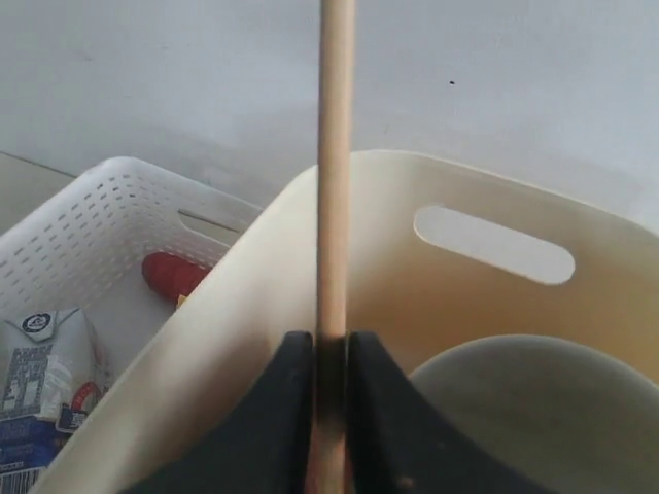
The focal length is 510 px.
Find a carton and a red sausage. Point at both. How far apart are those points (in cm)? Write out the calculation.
Carton: at (41, 359), depth ≈ 26.5 cm
Red sausage: at (174, 276), depth ≈ 33.7 cm
Difference across the image ≈ 5.9 cm
Depth difference = 33.7 - 26.5 = 7.2 cm
Distance = √(difference across the image² + depth difference²) = √(5.9² + 7.2²) = 9.3 cm
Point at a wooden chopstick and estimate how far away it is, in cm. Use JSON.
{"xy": [336, 155], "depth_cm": 9.5}
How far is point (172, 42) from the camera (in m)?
0.30
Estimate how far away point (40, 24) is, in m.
0.34
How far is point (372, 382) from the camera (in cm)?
9.1
